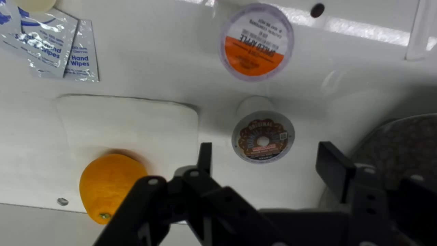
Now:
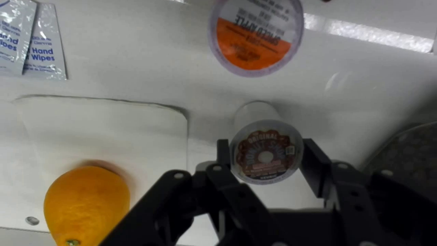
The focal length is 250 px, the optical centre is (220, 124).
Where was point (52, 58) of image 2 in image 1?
[87, 63]
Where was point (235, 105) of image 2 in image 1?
[238, 102]
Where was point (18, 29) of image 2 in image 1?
[62, 40]
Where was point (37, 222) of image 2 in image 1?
[67, 203]
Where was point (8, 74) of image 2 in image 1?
[52, 77]
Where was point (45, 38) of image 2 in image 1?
[83, 47]
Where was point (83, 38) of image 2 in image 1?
[113, 47]
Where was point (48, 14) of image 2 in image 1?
[85, 28]
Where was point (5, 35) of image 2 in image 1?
[50, 46]
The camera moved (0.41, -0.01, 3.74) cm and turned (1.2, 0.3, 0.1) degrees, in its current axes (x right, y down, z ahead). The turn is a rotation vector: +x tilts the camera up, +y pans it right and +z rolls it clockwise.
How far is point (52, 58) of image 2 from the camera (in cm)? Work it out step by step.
In image 1: (87, 63)
Lens distortion: small
Without the rotation = (87, 63) rotated by (-1.2, -0.3, -0.1) degrees = (86, 69)
Parallax in x = 86 - 52 = 34 px
Pixels from centre = 86 - 220 = -134 px
Depth = (focal length × move right - pixels from centre × move ahead) / parallax = (250 × 0.41 - (-134) × 3.74) / 34 = (102.5 - (-501.16)) / 34 = 603.66 / 34 = 17.8 cm
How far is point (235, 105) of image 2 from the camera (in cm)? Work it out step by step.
In image 1: (238, 102)
Lens distortion: small
Without the rotation = (238, 102) rotated by (-1.2, -0.3, -0.1) degrees = (237, 107)
Parallax in x = 237 - 235 = 2 px, too small to triangulate
Depth ≈ 19.8 cm
